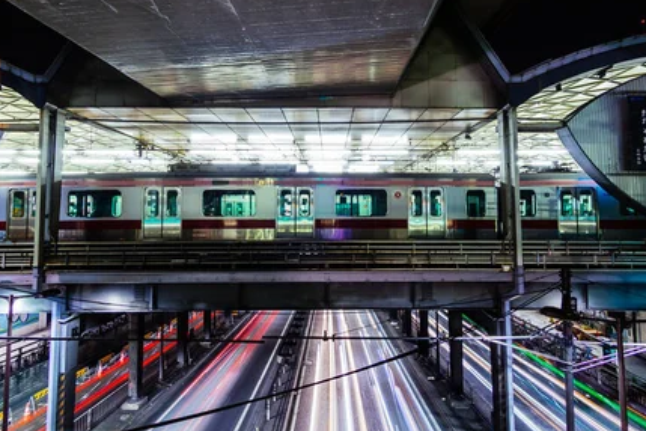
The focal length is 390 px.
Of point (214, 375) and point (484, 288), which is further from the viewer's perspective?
point (214, 375)

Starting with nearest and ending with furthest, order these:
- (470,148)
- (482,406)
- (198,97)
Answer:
(198,97)
(482,406)
(470,148)

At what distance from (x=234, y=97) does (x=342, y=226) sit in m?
7.64

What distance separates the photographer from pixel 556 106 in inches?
799

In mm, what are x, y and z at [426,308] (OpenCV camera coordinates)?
(3628, 3275, 14103)

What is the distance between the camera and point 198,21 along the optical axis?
33.6ft

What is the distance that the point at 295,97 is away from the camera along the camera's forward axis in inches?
641

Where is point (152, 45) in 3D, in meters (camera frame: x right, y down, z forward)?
(-5.30, -5.26, 11.50)

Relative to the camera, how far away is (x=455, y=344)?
20.0 meters

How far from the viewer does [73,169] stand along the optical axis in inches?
1382

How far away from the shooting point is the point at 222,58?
12.5m

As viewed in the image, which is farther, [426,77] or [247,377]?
[247,377]

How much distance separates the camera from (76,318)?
14.2 m

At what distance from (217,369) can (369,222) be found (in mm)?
14607

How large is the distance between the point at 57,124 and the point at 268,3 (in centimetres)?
1141

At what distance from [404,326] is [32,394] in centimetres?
2533

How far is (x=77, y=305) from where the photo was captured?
536 inches

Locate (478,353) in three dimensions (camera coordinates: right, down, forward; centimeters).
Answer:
(1153, 1034, 3025)

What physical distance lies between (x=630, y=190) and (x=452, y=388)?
12.8m

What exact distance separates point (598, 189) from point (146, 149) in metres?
25.8

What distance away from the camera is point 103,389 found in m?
22.1

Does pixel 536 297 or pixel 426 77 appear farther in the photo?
pixel 426 77

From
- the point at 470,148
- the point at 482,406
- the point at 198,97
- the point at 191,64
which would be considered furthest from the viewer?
the point at 470,148
